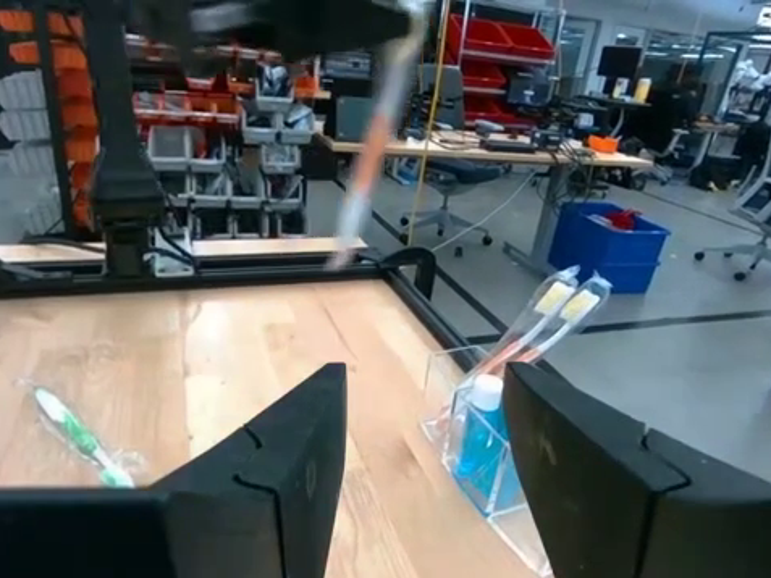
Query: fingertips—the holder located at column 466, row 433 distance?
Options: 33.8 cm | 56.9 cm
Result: 33.8 cm
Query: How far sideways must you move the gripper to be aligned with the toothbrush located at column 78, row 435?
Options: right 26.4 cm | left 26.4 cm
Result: left 26.4 cm
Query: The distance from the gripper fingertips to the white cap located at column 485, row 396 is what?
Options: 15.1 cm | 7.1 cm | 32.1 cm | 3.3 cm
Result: 32.1 cm
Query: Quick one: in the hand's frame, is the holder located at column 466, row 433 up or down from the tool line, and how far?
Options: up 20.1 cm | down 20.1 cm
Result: down 20.1 cm
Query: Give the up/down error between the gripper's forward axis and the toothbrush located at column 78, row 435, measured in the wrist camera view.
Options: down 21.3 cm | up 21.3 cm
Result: down 21.3 cm
